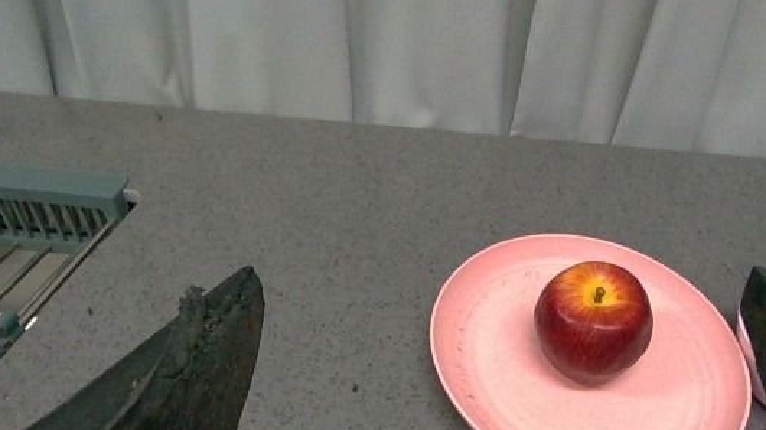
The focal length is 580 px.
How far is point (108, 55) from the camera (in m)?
0.72
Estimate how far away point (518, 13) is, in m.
0.65
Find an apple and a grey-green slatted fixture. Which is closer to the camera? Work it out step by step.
Apple: pixel (593, 315), depth: about 37.9 cm
Grey-green slatted fixture: pixel (45, 214), depth: about 60.7 cm
Depths: 37.9 < 60.7
Answer: apple
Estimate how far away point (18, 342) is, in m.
0.43
